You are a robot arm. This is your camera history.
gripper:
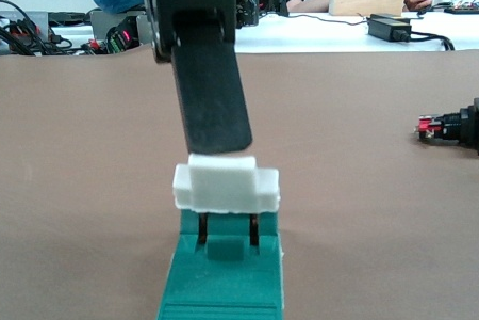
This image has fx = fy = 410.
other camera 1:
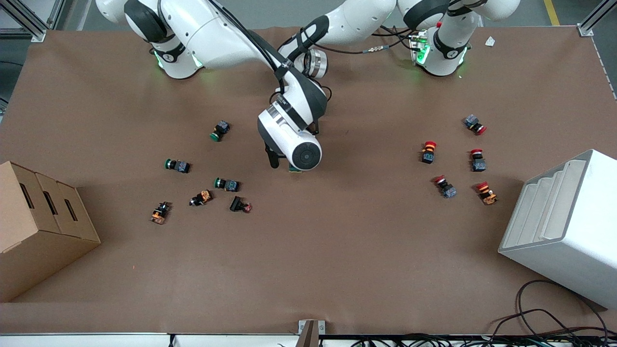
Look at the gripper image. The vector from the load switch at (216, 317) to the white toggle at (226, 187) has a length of 4.8 cm.
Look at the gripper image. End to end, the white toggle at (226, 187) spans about 4.1 cm.
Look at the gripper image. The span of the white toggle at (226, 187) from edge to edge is 2.2 cm.
